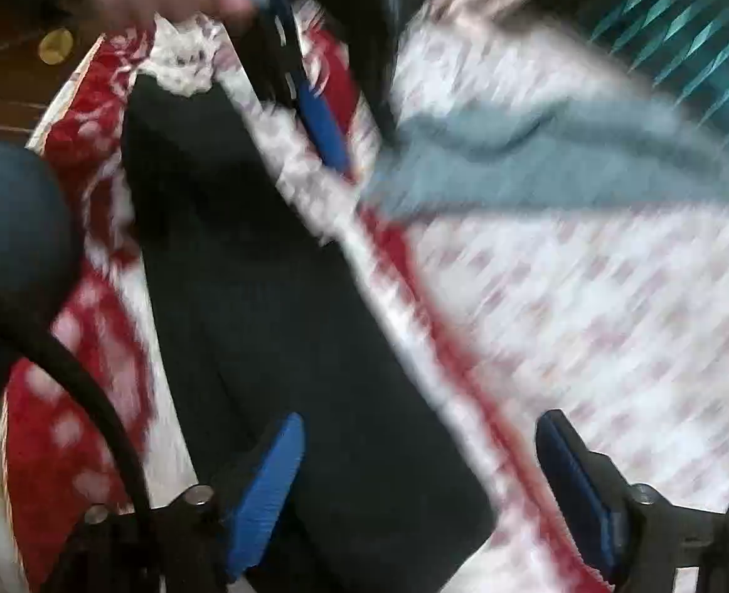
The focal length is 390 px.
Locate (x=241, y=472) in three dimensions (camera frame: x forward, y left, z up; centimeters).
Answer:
(8.5, 3.1, -4.2)

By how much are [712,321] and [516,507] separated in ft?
1.334

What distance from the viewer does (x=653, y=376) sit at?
1.377ft

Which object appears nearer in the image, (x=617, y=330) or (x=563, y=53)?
(x=617, y=330)

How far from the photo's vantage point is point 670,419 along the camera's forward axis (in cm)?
39.0

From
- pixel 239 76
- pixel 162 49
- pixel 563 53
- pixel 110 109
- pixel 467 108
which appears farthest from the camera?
pixel 563 53

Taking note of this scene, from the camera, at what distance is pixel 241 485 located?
3.15 inches

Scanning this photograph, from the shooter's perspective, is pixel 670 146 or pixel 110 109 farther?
pixel 670 146

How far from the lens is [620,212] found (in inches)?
19.61

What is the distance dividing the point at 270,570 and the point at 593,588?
42.7 centimetres

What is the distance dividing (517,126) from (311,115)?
0.516 metres

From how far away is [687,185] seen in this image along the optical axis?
0.448 meters

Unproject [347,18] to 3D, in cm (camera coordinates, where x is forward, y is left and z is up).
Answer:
(13.5, 1.1, 11.9)

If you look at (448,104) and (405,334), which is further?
(448,104)

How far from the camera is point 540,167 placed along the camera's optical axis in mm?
571

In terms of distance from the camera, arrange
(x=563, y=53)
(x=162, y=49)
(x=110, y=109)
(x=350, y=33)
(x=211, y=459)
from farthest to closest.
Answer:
1. (x=563, y=53)
2. (x=162, y=49)
3. (x=110, y=109)
4. (x=211, y=459)
5. (x=350, y=33)

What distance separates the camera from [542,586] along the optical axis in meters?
0.250

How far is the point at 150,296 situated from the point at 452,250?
447 mm

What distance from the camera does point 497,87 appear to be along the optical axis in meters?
0.683

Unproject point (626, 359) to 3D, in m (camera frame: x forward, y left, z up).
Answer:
(0.437, -0.356, -0.085)

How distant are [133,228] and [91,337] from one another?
86 millimetres

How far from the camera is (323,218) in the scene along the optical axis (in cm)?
43.0

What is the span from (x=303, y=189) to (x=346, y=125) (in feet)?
1.176
